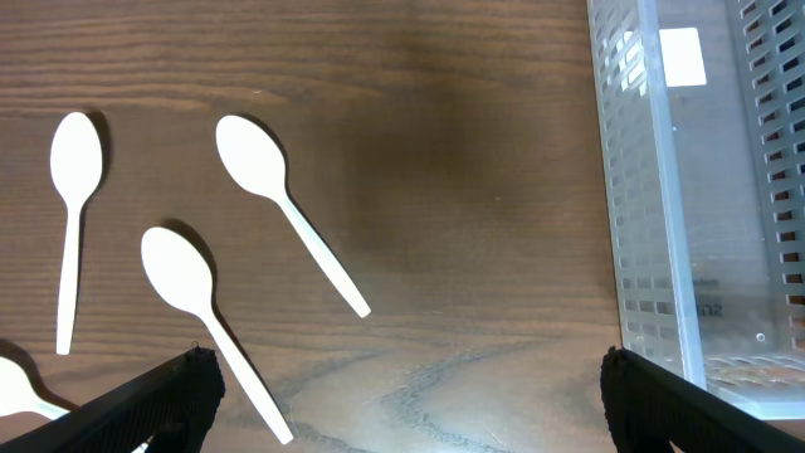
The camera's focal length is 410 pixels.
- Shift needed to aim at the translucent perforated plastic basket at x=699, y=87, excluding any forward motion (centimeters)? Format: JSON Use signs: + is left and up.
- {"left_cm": -21.3, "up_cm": 3.4}
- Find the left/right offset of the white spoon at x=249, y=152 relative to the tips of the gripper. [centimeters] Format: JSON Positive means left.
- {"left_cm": 11.3}
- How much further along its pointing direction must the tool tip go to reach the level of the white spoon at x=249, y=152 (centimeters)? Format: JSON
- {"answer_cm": 21.6}
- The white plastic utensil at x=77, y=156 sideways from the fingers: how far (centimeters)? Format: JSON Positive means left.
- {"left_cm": 24.0}
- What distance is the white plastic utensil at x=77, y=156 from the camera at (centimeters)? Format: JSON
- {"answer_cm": 29.5}
